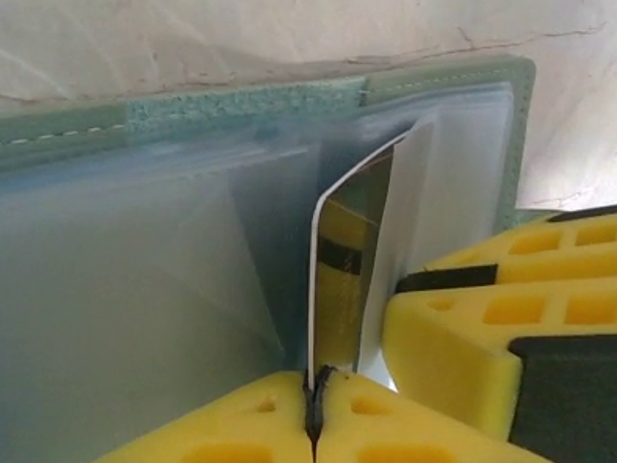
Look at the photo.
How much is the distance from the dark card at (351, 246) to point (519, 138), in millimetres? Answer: ~65 mm
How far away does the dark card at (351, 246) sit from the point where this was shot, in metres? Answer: ~0.11 m
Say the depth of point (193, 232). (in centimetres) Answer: ~10 cm
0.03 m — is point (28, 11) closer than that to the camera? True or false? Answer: False
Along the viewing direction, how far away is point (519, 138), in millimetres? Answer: ~154 mm
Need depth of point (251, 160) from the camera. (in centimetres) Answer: ~10 cm
